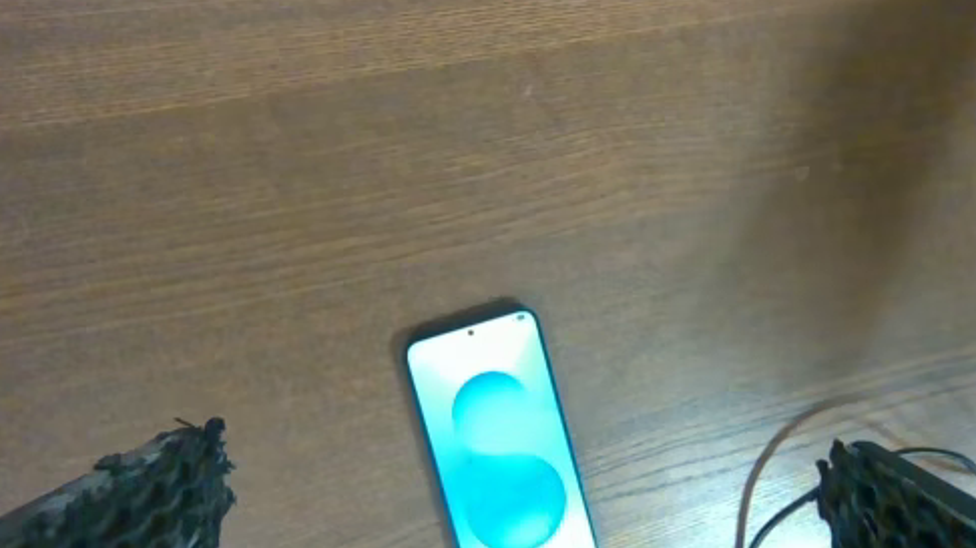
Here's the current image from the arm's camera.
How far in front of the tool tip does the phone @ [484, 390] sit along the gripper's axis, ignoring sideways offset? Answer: 8.2 inches
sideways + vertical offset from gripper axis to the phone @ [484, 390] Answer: left by 1.1 inches; down by 6.1 inches
